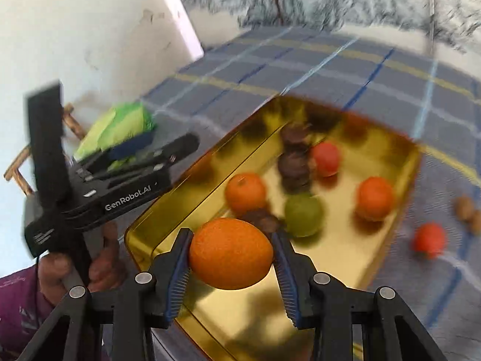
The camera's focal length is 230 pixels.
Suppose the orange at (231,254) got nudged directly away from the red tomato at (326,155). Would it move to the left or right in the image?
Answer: left
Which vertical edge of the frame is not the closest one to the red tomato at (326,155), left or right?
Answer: left
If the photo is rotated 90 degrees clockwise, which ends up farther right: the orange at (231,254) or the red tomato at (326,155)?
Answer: the red tomato
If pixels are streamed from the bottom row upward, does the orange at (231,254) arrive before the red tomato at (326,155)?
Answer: yes
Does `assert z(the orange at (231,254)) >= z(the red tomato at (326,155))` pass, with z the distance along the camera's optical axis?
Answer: no
